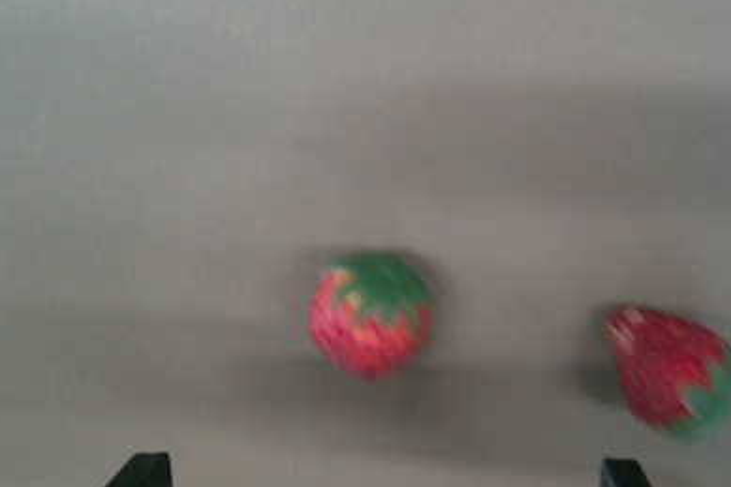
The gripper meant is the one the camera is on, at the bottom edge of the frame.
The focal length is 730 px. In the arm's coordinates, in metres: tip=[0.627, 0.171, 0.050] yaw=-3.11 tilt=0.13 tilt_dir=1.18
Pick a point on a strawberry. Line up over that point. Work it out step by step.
Strawberry: pixel (367, 322)
Where the gripper would land: (411, 370)
Gap right in the image ~ -0.008 m
Gap up in the image ~ 0.026 m
Image right, in the arm's axes = (cos(yaw), sin(yaw)) = (cos(-3.11), sin(-3.11)) = (-1.000, -0.032)
Image up, in the arm's axes = (-sin(yaw), cos(yaw)) = (0.032, -1.000)
Move = gap right * image right + gap up * image up = -0.008 * (-1.000, -0.032) + 0.026 * (0.032, -1.000) = (0.009, -0.026) m
New position = tip + move = (0.627, 0.171) + (0.009, -0.026) = (0.636, 0.145) m
Length of the move = sqrt(0.009**2 + (-0.026)**2) = 0.028 m
Lined up before the move (within 0.02 m)? 0.028 >= 0.02, so no
